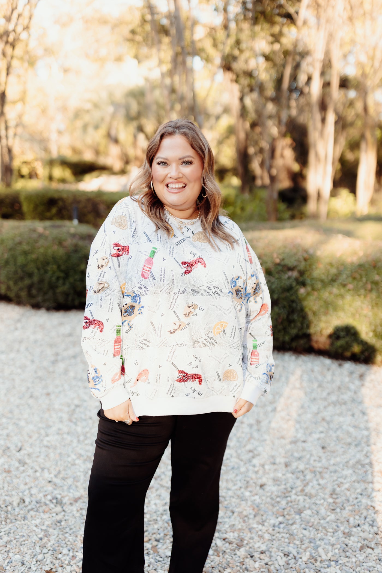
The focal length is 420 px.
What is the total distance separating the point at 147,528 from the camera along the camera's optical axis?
2.22 m

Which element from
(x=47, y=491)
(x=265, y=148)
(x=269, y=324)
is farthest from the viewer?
(x=265, y=148)

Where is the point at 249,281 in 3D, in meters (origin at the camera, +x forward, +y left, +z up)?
(1.62, -0.23, 0.02)

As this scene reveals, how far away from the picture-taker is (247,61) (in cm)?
1028

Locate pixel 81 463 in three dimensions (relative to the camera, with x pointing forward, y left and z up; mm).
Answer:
(2740, 709, -1154)

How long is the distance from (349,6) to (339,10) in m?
1.16

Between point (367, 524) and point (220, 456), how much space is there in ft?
3.97

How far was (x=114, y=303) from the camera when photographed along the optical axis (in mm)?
1382

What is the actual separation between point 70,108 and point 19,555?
23.7 meters

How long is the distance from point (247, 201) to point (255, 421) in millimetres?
8975

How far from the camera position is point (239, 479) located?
2.66 metres

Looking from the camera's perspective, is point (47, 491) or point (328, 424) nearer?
point (47, 491)

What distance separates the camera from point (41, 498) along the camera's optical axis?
7.85 ft

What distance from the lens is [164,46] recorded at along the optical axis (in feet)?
33.7

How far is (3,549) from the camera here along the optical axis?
1.99m

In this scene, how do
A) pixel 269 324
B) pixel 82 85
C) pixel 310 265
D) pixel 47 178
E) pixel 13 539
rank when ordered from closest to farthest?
pixel 269 324 → pixel 13 539 → pixel 310 265 → pixel 47 178 → pixel 82 85

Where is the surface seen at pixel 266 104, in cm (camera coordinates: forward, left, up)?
(1195, -216, 516)

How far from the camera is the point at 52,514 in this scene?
2.27 m

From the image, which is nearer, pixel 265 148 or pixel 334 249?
pixel 334 249

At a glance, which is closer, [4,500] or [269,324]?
[269,324]

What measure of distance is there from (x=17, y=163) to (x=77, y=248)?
1895cm

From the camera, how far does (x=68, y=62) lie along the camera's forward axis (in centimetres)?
2214

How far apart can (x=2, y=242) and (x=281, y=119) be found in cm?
654
